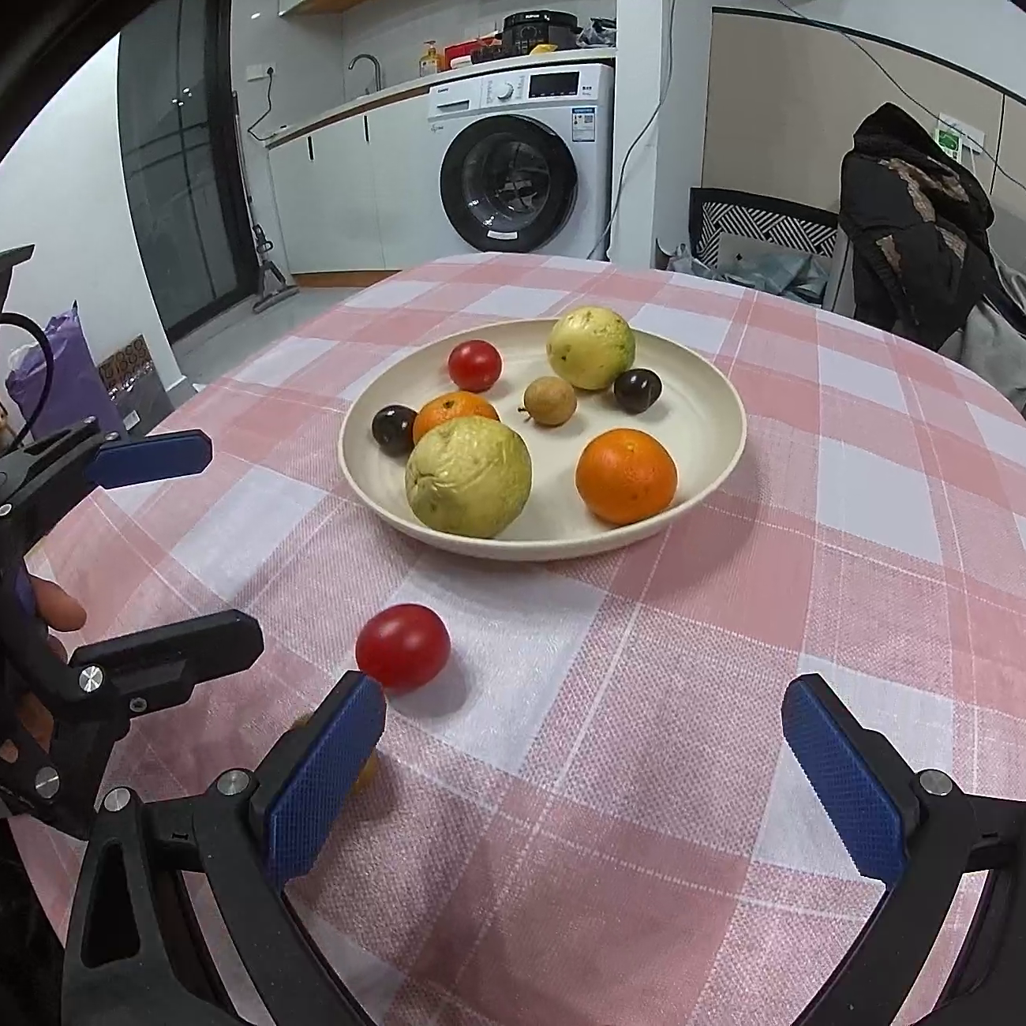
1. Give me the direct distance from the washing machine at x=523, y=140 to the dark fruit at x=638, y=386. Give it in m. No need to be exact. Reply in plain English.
Best guess: 1.35 metres.
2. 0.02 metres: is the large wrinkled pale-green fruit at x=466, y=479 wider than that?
Yes.
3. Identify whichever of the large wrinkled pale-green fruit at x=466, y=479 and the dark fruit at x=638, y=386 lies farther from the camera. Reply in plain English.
The dark fruit is the farther one.
